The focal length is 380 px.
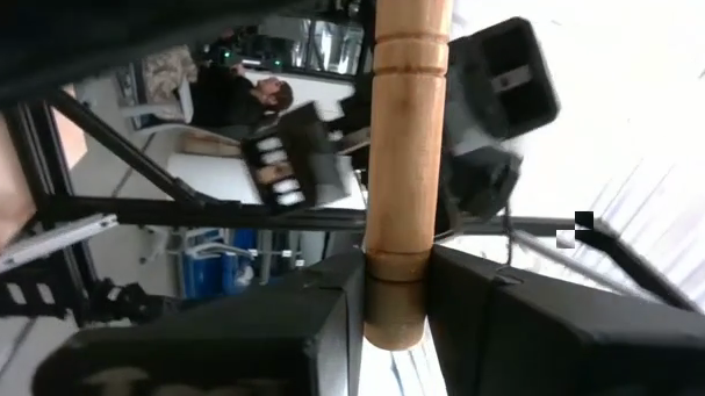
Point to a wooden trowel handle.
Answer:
(407, 128)

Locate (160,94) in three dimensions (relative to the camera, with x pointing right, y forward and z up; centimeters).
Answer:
(-101.6, 199.1, 54.7)

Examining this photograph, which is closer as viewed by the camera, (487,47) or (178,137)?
(487,47)

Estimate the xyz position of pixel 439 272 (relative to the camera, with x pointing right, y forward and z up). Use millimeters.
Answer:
(21, 90, -18)

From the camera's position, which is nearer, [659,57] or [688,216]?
[688,216]

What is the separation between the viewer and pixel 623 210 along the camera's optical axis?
169.0cm

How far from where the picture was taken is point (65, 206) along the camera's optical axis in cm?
56.8

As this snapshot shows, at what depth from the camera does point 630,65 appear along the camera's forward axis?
219.1 centimetres

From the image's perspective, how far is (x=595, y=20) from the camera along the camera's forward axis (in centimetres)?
242.8

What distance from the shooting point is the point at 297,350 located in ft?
0.126

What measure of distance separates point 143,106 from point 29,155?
5.491 feet

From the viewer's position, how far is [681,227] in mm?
1464

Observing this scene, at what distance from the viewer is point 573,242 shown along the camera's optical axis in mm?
798

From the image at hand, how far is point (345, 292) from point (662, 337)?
4.2 centimetres

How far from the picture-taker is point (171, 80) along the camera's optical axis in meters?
1.973

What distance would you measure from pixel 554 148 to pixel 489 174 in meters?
2.836

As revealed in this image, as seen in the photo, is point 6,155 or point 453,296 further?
point 6,155

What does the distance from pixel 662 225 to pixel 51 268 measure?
2.002m
